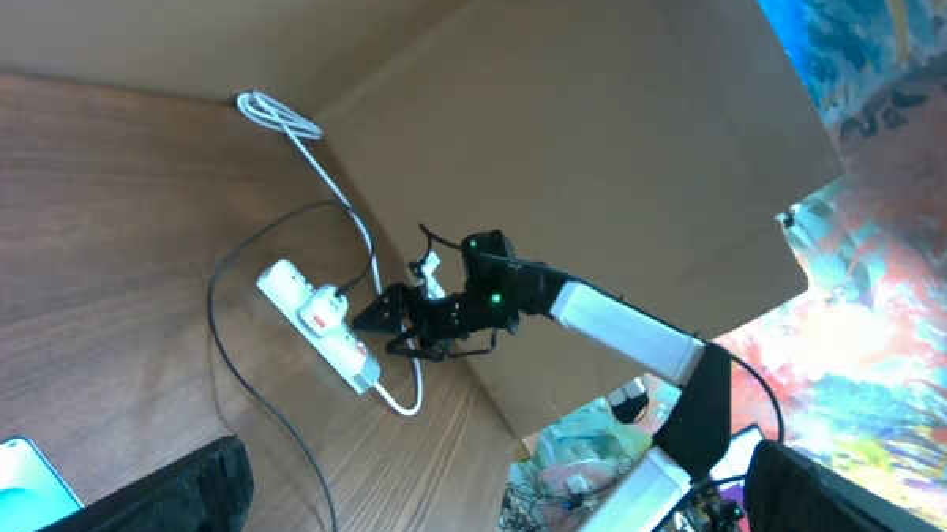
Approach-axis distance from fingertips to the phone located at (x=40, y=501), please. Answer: 0.161 m.
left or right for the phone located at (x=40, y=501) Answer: Left.
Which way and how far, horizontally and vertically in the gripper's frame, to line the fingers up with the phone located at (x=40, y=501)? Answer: Left 0.302 m, down 0.200 m.
